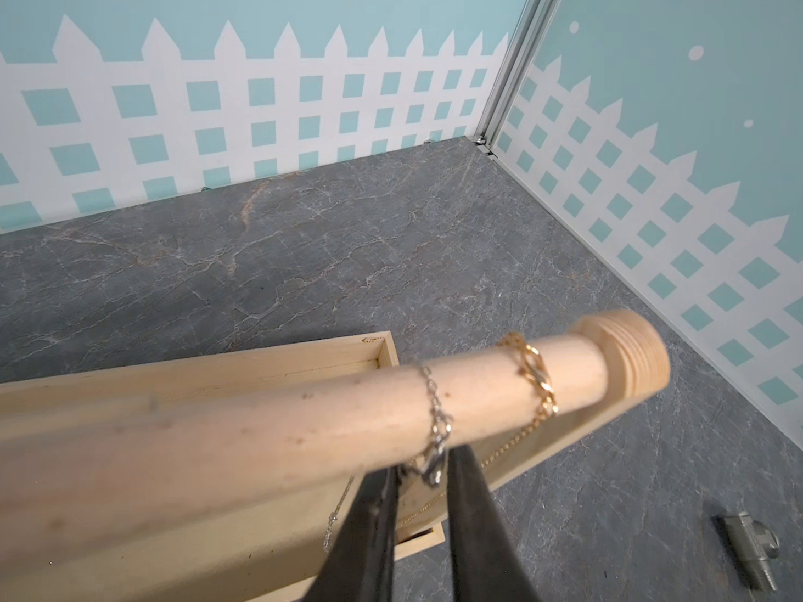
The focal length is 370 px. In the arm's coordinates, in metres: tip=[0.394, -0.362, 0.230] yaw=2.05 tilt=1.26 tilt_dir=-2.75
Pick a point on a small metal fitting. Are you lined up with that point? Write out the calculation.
Small metal fitting: at (747, 542)
Going straight down, the gripper lands at: (416, 470)
Error right in the image ≈ 0.347 m
Error up in the image ≈ 0.028 m (measured in the arm's xy plane; from this camera angle, the point appears below the landing spot)
Image right, in the arm's axes = (cos(yaw), sin(yaw)) = (cos(2.05), sin(2.05)) = (-0.461, 0.887)
Image up, in the arm's axes = (-sin(yaw), cos(yaw)) = (-0.887, -0.461)
Move = error right · image right + error up · image up = 0.347 · (-0.461, 0.887) + 0.028 · (-0.887, -0.461) = (-0.185, 0.295) m
New position = tip + move = (0.394, -0.362) + (-0.185, 0.295) = (0.209, -0.067) m
Length of the move = √((-0.185)² + 0.295²) = 0.348 m
Lined up (within 0.02 m)? 0.348 ≥ 0.02, so no
